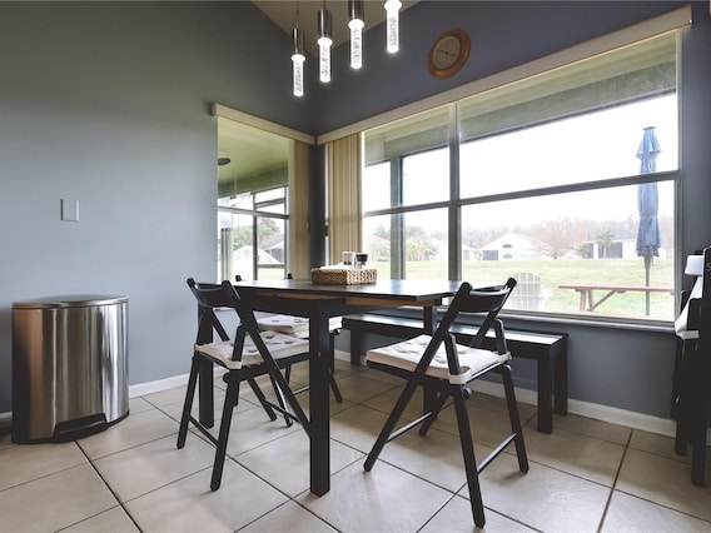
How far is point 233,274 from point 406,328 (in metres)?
1.72

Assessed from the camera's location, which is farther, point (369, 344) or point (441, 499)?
point (369, 344)

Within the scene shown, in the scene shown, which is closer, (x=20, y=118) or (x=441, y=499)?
(x=441, y=499)

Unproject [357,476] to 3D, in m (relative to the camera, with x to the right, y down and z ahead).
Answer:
(0.01, 0.97, 1.68)

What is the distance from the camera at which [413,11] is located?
11.0 ft

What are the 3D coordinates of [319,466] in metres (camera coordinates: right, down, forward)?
(-0.15, 0.85, 1.54)

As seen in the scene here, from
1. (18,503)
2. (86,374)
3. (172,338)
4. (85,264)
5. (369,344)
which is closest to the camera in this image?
(18,503)

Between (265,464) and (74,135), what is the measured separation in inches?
97.5

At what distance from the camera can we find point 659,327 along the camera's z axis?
2.20 m

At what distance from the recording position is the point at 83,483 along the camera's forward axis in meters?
1.63

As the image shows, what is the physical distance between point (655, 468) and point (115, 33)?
4.27 m

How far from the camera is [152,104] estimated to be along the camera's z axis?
2.84 metres

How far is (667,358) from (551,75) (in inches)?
79.7

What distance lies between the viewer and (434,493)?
61.3 inches

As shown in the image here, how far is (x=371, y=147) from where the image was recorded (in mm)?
3811

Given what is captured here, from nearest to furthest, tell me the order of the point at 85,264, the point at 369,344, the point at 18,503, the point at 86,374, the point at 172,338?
the point at 18,503
the point at 86,374
the point at 85,264
the point at 172,338
the point at 369,344

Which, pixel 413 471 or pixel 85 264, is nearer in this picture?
pixel 413 471

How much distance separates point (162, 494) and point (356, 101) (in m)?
3.63

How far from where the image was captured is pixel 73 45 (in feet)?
8.09

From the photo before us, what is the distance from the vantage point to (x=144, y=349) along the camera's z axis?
2.79 meters

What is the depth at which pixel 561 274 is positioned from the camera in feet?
8.72

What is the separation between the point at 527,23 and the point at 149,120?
294 centimetres

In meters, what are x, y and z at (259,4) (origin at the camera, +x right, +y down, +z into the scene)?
(-0.93, -2.55, 3.53)
